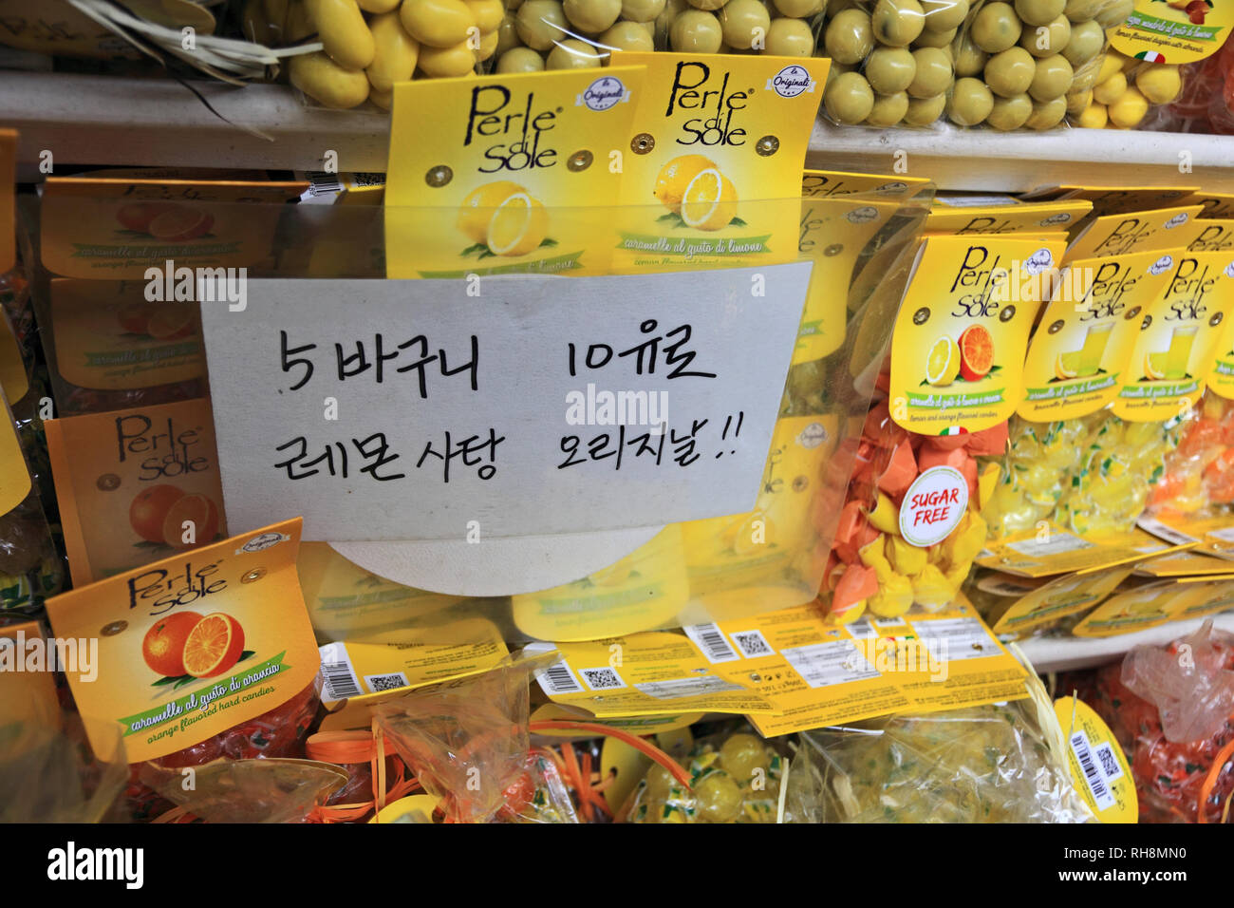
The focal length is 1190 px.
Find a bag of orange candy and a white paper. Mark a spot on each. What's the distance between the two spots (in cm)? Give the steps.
Bag of orange candy: pixel (196, 664), depth ≈ 49.8 cm
White paper: pixel (497, 402), depth ≈ 50.8 cm
Offset across the image ≈ 16.7 cm
Depth offset = 50.8 - 49.8 = 1.0 cm
Total distance = √(offset across the image² + depth offset²) = √(16.7² + 1.0²) = 16.7 cm
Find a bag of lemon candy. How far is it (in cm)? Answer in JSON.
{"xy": [946, 767], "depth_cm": 61.3}
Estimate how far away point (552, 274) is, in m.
0.494
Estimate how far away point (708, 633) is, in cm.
62.0
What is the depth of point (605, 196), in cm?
49.0
